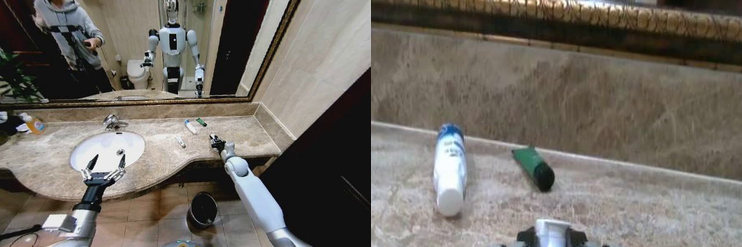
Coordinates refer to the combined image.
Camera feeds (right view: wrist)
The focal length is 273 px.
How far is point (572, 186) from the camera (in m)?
0.370
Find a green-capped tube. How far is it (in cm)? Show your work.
Location: (535, 168)
Edge pixels: (526, 173), (543, 159)
Size in the image = √((543 - 526)² + (173 - 159)²) = 22 px
Real size ≈ 2.9 cm
Distance = focal length · real size / size in the image = 273 · 2.9 / 22 = 36.0 cm
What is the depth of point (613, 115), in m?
0.424
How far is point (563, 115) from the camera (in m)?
0.435
